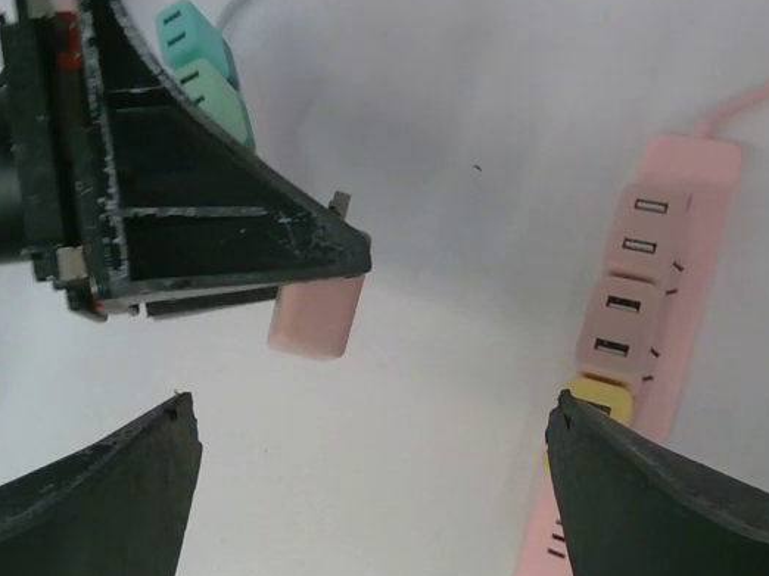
Toward the pink power strip located at (690, 165), how far does the plug located at (616, 352) need to go in each camera direction: left/right, up/down, forward/back?
[A] 2.3in to the left, 3.4in down and 2.3in forward
[B] 2.3in to the left, 3.4in up and 2.3in forward
[C] 2.3in to the right, 3.4in up and 2.3in forward
[D] 2.3in to the right, 3.4in down and 2.3in forward
Answer: C
Does the plug measure narrower than 0.5in?
[A] Yes
[B] No
Answer: B
